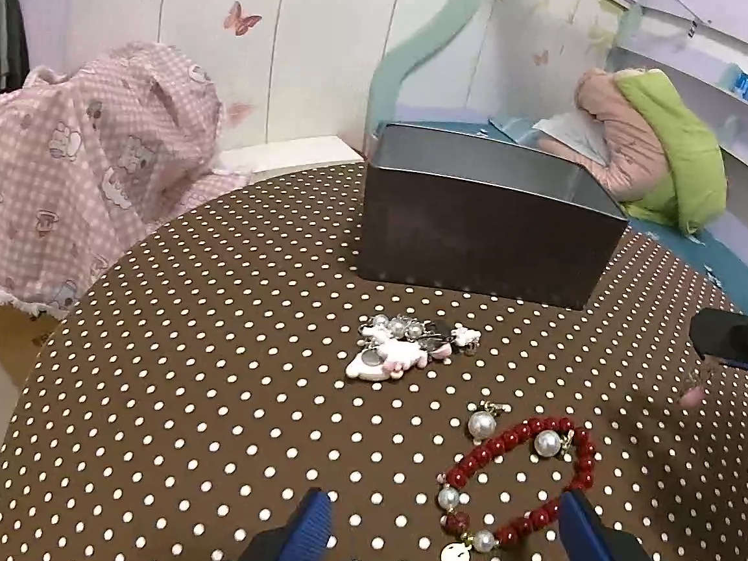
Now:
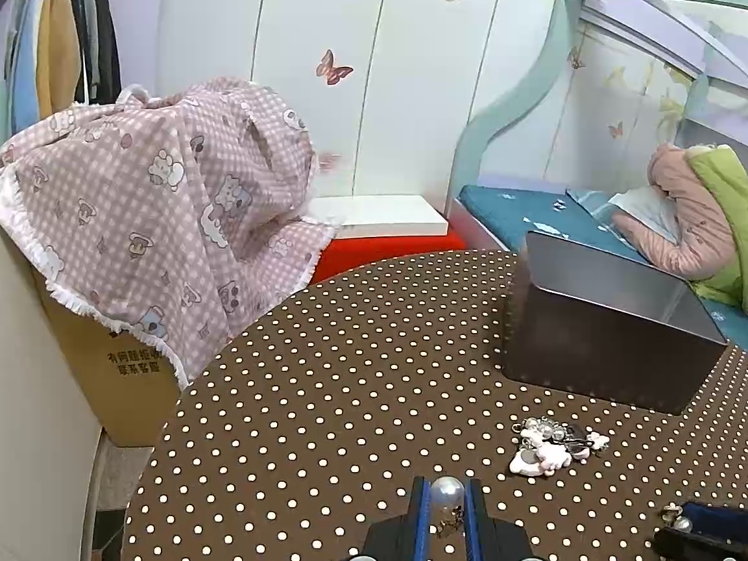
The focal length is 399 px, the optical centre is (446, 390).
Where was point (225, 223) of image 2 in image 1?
[130, 185]
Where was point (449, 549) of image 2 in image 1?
[270, 471]
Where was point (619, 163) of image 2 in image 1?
[545, 90]
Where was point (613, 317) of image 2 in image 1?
[467, 190]
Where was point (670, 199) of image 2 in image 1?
[598, 122]
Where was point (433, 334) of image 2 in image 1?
[286, 245]
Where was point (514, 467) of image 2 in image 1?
[352, 370]
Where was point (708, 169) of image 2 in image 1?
[637, 91]
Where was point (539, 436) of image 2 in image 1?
[386, 333]
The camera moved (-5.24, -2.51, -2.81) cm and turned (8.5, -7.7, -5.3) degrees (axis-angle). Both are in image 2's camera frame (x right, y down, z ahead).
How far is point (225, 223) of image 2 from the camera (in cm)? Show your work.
Match in image 1: (130, 185)
Lens distortion: too large to triangulate
Depth ≈ 70.3 cm
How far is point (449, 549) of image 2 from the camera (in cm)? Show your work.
Match in image 1: (270, 471)
Lens distortion: too large to triangulate
Depth ≈ 16.8 cm
